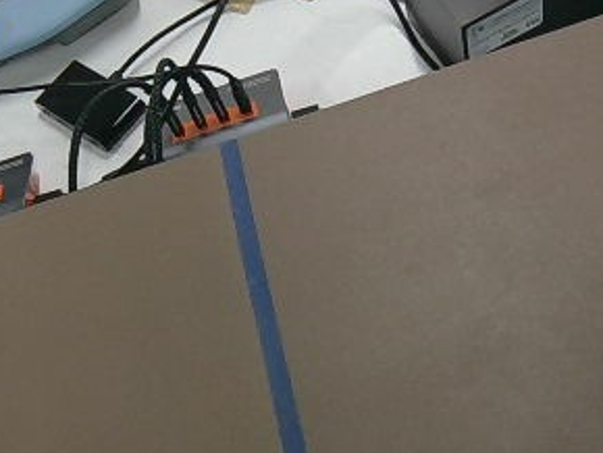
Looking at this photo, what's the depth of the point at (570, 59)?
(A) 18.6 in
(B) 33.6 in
(A)

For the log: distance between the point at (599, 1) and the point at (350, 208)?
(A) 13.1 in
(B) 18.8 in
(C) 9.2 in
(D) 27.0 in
(C)

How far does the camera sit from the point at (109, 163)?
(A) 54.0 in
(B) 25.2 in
(B)

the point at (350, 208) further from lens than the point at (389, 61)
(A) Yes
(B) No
(B)

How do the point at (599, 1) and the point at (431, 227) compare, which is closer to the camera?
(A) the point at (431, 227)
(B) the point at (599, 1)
(A)

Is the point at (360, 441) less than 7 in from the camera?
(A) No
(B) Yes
(A)

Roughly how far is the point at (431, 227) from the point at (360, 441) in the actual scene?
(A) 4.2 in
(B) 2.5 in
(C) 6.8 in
(A)

